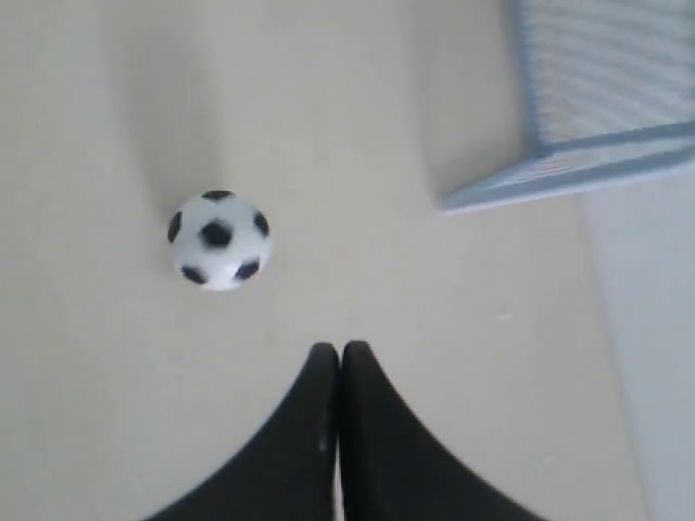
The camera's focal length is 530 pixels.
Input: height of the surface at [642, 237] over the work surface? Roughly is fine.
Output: ~17 millimetres
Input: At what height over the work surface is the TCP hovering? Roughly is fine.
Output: ~87 millimetres
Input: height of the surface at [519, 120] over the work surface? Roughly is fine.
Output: ~0 millimetres
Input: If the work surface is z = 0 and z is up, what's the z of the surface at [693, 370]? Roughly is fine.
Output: ~34 millimetres
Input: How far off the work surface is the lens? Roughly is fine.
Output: ~189 millimetres
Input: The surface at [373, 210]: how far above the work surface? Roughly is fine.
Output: ~0 millimetres
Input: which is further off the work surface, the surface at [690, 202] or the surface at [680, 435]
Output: the surface at [690, 202]
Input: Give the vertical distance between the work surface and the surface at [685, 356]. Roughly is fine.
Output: ~30 millimetres
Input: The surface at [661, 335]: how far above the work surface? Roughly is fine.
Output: ~19 millimetres
